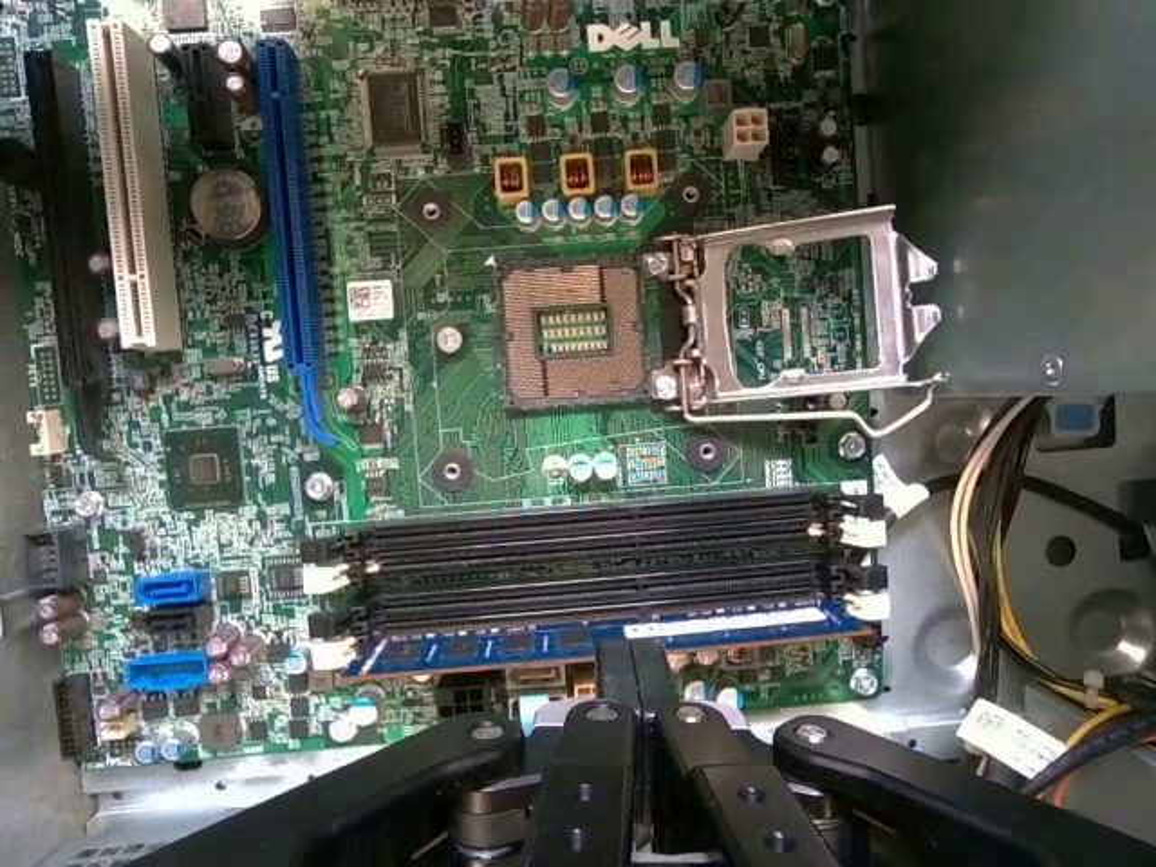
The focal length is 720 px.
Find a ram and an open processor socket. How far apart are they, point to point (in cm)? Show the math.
Ram: at (544, 642), depth ≈ 19.2 cm
Open processor socket: at (573, 333), depth ≈ 20.7 cm
Difference in the image plane ≈ 8.6 cm
Depth difference = 20.7 - 19.2 = 1.5 cm
Distance = sqrt(difference in the image plane^2 + depth difference^2) = sqrt(8.6^2 + 1.5^2) = 8.7 cm
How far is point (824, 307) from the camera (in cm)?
21.0
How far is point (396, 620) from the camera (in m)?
0.205
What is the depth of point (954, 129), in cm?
17.2
